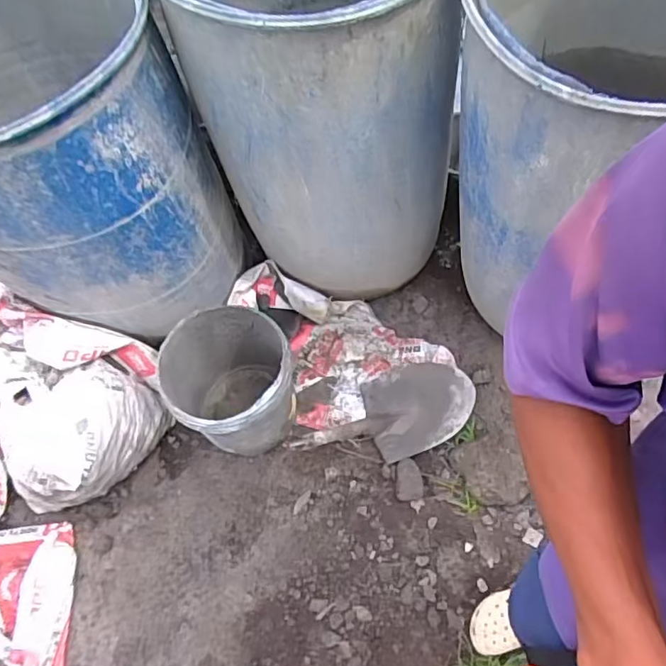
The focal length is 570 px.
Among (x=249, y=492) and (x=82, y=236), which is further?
(x=249, y=492)

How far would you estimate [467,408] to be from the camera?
141.7 centimetres

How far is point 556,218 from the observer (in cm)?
91.6

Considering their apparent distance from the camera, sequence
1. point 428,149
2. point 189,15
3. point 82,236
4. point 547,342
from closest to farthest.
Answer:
point 547,342, point 189,15, point 82,236, point 428,149

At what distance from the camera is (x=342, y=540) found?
4.440 feet

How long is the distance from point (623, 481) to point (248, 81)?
852 millimetres

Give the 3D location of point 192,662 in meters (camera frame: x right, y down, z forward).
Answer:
(-0.302, 0.724, 1.284)

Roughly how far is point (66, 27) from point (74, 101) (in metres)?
0.612

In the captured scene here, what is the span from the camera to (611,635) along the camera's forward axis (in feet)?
0.988

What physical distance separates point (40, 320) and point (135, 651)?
0.770 meters

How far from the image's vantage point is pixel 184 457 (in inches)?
59.25

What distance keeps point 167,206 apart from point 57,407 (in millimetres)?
505

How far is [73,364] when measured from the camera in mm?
1371

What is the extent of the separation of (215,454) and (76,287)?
541mm

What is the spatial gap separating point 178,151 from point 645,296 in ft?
3.487

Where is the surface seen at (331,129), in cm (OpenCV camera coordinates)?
(0.1, -36.2, 100.7)

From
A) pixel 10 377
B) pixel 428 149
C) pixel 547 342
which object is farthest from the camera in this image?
pixel 10 377

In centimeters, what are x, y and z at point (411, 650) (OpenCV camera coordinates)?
(17.3, 68.4, 121.8)

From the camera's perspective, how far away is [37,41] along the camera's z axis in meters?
1.332

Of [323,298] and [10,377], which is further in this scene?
[323,298]

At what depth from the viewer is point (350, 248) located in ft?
4.495

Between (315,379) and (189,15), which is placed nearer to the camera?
(189,15)

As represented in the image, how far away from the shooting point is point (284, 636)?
1.273 meters
